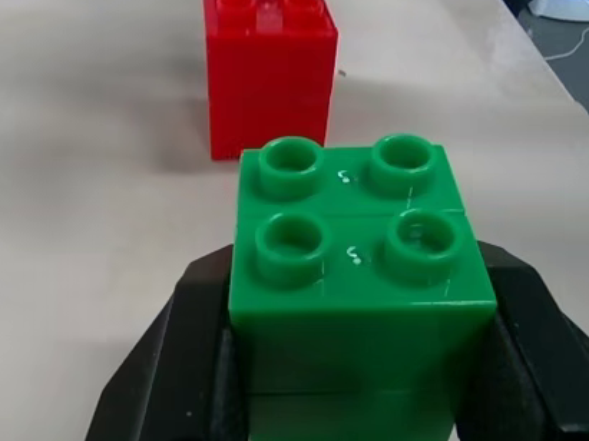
(1) I need the actual distance from the point at column 75, row 384 to the point at column 219, row 281, not the on-screen one.
Solution: ~42 millimeters
(2) From the camera's point of view, is the point at column 219, row 281 or the point at column 181, row 63 farther away?
Solution: the point at column 181, row 63
(3) i need the depth for the point at column 75, row 384
Solution: ~103 millimeters
(4) The point at column 241, row 119 is how far from the camera?
Solution: ~147 millimeters
